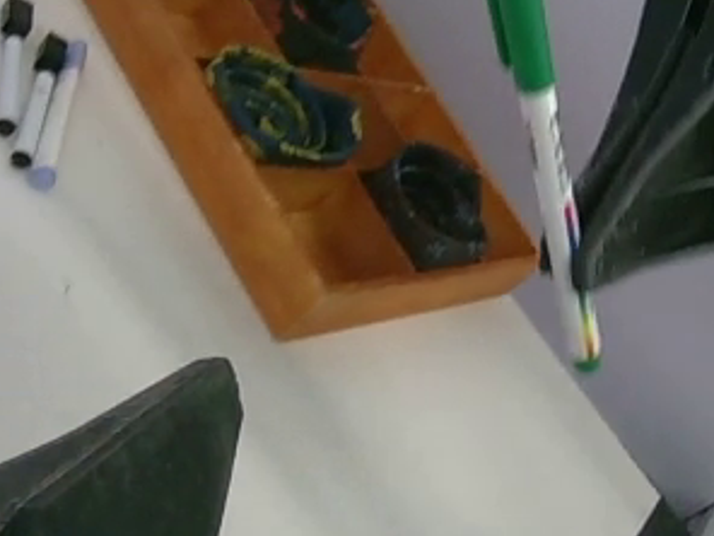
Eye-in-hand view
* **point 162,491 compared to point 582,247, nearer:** Point 162,491
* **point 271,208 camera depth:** 53.8 cm
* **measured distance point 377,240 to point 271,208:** 9.0 cm
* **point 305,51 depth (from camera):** 65.0 cm
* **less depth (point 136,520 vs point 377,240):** Point 136,520
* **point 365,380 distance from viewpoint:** 57.7 cm
